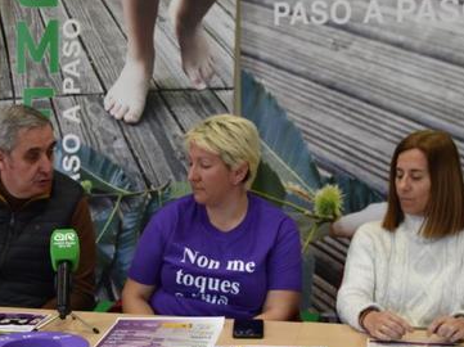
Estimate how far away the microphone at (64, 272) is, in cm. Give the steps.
Opposite edges: (64, 227), (64, 319)
Actual span across the line of sight ~ 24.2 cm
Span in the image = 319 - 227 = 92 px
Focal length ~ 840 px
Depth = focal length * actual span / span in the image = 840 * 24.2 / 92 = 221.0 cm
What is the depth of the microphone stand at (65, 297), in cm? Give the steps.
Opposite edges: (61, 260), (93, 334)
Actual span across the line of sight ~ 21.1 cm
Span in the image = sqrt((93 - 61)**2 + (334 - 260)**2) = 81 px
Depth = focal length * actual span / span in the image = 840 * 21.1 / 81 = 218.8 cm
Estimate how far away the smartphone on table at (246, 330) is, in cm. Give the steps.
Opposite edges: (232, 329), (264, 329)
Actual span across the line of sight ~ 8.4 cm
Span in the image = 264 - 232 = 32 px
Depth = focal length * actual span / span in the image = 840 * 8.4 / 32 = 220.5 cm
